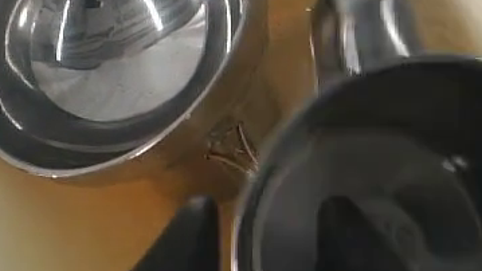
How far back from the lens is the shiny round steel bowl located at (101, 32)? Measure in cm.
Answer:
25.7
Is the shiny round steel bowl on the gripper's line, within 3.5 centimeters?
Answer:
No
